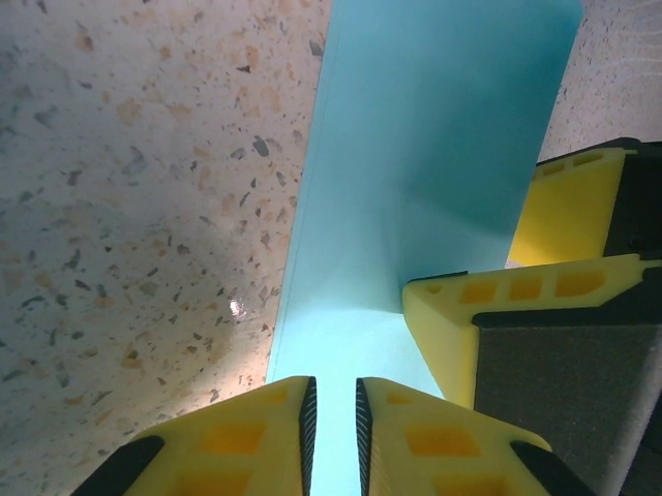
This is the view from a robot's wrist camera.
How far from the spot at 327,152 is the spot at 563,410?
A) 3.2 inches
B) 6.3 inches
A

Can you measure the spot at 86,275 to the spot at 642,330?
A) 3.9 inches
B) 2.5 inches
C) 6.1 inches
A

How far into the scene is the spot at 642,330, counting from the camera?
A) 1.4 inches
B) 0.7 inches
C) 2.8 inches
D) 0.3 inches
C

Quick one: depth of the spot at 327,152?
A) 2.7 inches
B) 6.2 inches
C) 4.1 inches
C

